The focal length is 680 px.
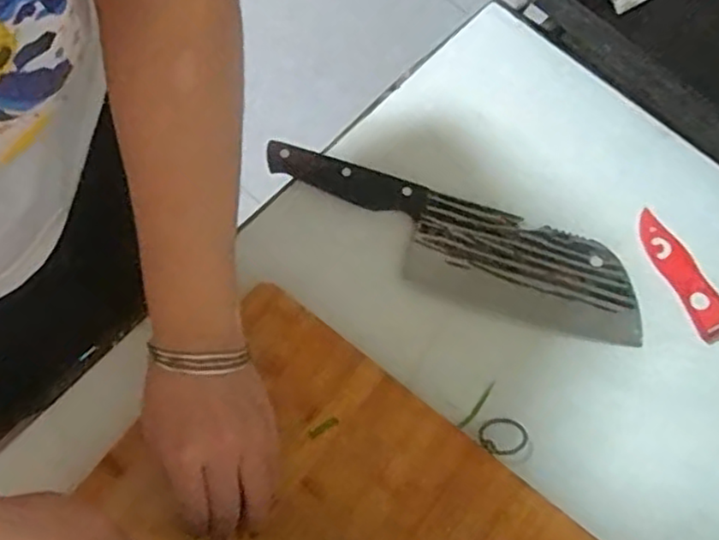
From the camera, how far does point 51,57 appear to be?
29.4 centimetres

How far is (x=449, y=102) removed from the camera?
56.8cm

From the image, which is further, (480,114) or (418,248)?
(480,114)

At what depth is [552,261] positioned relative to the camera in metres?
0.51

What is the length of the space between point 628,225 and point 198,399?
34.1 cm

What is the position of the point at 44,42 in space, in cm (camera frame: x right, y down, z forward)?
(-13.4, -9.7, 28.7)

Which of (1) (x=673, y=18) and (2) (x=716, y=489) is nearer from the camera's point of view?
(2) (x=716, y=489)

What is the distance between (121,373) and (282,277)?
0.467ft

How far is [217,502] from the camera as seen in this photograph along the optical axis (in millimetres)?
394

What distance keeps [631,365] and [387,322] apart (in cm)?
17.6

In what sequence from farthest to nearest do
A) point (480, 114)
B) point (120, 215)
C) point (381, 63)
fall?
point (381, 63), point (480, 114), point (120, 215)

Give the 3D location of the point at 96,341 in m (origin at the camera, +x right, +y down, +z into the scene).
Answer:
(-0.199, 0.054, 0.513)

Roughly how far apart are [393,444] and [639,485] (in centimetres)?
16.8

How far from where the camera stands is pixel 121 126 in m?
0.36

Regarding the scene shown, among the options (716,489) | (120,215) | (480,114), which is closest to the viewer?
(716,489)

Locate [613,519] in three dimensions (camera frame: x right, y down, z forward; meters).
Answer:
(0.168, 0.165, 0.456)

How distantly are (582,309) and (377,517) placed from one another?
21.0 cm

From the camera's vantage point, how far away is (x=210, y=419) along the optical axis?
15.32 inches

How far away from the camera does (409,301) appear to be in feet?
1.67

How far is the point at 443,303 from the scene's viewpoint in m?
0.51

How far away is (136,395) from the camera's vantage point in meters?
0.52

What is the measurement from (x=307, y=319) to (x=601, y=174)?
0.855ft
